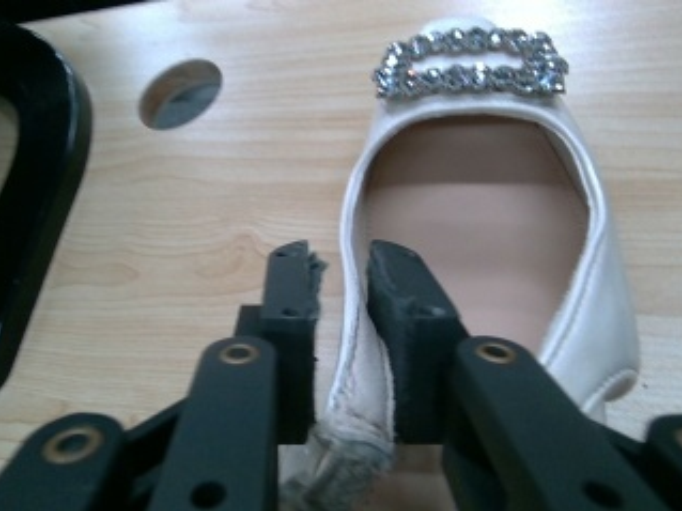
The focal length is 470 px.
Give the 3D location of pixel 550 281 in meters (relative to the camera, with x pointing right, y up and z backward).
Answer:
(0.066, -0.008, -0.153)

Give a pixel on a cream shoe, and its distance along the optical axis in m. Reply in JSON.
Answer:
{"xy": [537, 281], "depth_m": 0.154}

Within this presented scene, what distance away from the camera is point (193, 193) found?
205mm

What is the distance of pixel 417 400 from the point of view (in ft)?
0.270

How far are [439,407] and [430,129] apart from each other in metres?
0.120

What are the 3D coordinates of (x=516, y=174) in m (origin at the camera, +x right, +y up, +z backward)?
(0.061, 0.029, -0.169)

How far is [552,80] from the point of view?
13.1 centimetres

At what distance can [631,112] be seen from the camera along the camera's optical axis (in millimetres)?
175

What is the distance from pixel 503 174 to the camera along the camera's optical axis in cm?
17.0

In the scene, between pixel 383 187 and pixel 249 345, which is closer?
pixel 249 345

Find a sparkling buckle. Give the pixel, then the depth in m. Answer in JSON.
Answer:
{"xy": [473, 60], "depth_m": 0.143}

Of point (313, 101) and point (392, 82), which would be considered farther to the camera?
point (313, 101)

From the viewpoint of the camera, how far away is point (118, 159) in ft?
0.745

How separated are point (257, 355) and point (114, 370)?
13.0cm

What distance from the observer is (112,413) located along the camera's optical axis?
0.542 feet

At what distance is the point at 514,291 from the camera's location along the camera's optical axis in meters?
0.155

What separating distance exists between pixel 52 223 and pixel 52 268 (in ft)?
0.071

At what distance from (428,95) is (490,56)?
20 mm

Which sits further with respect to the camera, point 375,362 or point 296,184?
point 296,184
